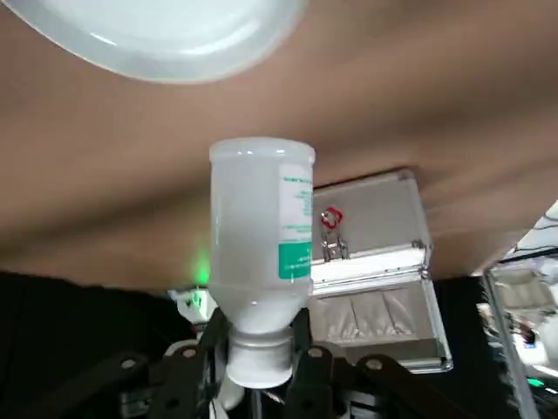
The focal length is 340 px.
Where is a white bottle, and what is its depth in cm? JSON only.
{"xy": [260, 283], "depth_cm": 12.5}
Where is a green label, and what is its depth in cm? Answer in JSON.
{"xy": [295, 255], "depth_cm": 13.0}
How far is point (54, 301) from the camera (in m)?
0.87
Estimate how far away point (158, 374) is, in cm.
10.0
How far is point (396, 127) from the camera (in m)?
0.39
